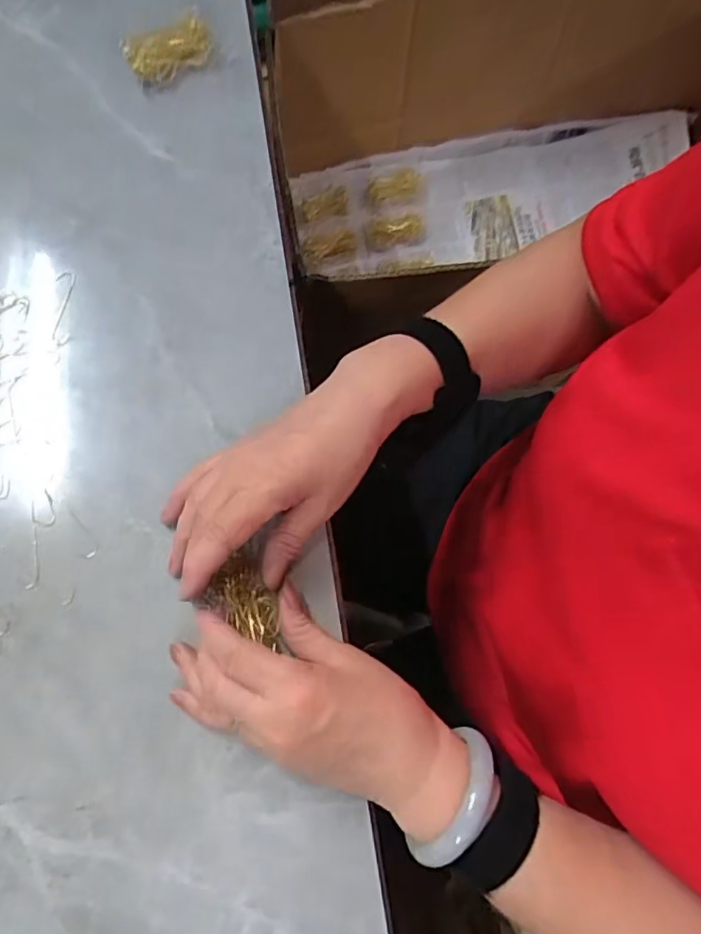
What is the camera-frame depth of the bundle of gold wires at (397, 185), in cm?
79.2
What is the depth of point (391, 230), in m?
0.771
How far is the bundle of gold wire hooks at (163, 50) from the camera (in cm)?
48.2
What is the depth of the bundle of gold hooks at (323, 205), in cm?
79.3
